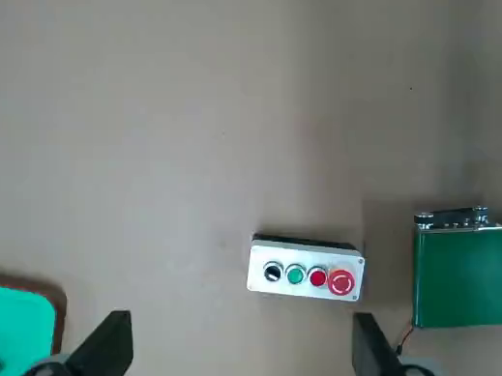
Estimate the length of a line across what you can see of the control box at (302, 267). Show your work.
True size: about 17.0 cm
Edge pixels: (250, 262), (363, 274)
Size in the image = sqrt((363 - 250)^2 + (274 - 262)^2) = 114 px
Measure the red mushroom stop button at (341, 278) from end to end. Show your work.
True size: about 3.8 cm
Edge pixels: (341, 269), (341, 295)
Size in the image = 295 - 269 = 26 px
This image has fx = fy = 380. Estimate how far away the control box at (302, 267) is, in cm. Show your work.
Depth = focal length * true size / size in the image = 380 * 17.0 / 114 = 56.7 cm
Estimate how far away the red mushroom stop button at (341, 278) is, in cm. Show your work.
Depth = focal length * true size / size in the image = 380 * 3.8 / 26 = 55.5 cm
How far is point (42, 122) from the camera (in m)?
0.586
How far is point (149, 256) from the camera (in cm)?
62.2
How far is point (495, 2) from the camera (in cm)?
56.2
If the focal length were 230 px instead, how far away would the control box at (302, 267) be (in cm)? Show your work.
Depth = focal length * true size / size in the image = 230 * 17.0 / 114 = 34.3 cm
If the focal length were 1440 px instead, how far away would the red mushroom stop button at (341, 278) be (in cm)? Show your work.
Depth = focal length * true size / size in the image = 1440 * 3.8 / 26 = 210.5 cm
